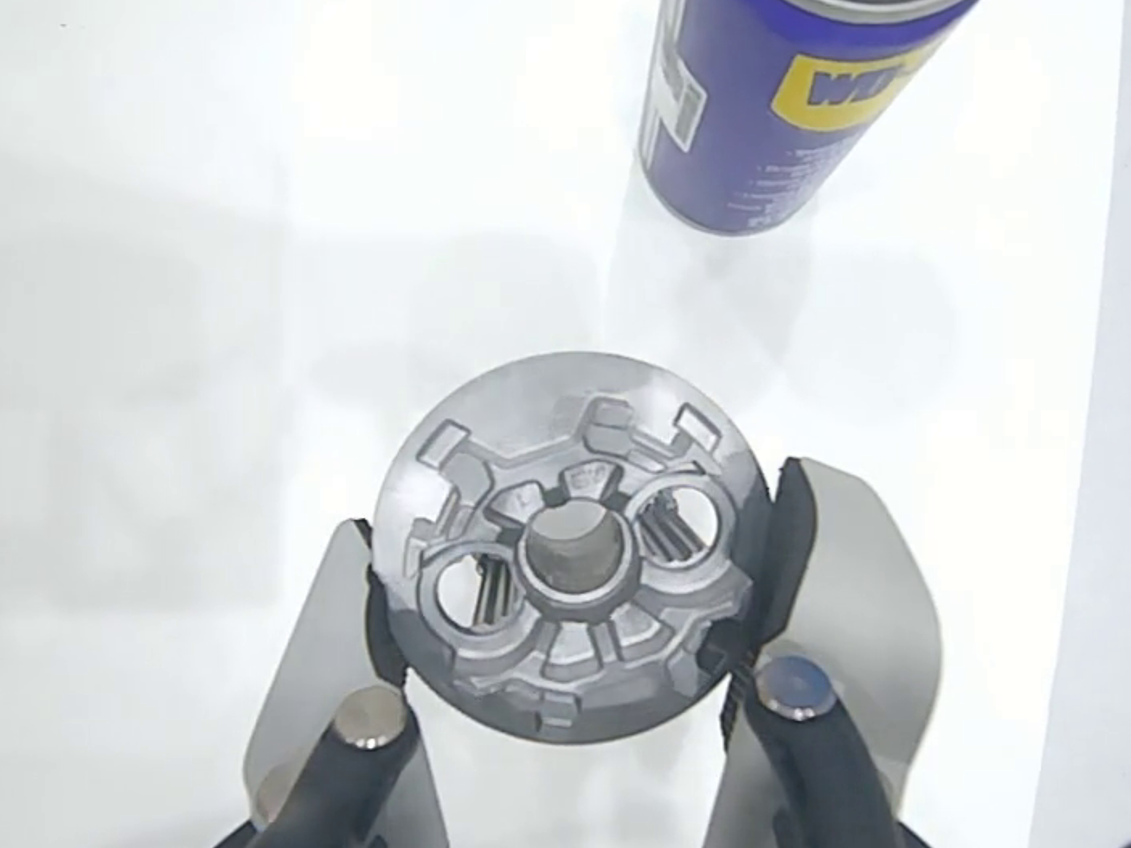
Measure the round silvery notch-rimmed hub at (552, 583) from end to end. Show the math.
Real size ≈ 5.3 cm
Edges: (503, 732), (627, 359)
Apparent size = sqrt((627 - 503)^2 + (732 - 359)^2) = 393 px
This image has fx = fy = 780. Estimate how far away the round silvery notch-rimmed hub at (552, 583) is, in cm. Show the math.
Depth = focal length * real size / apparent size = 780 * 5.3 / 393 = 10.5 cm
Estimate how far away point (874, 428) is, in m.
0.187
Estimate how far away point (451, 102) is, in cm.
18.1
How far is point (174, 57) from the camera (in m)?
0.182
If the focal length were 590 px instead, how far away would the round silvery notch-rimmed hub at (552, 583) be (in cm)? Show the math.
Depth = focal length * real size / apparent size = 590 * 5.3 / 393 = 8.0 cm
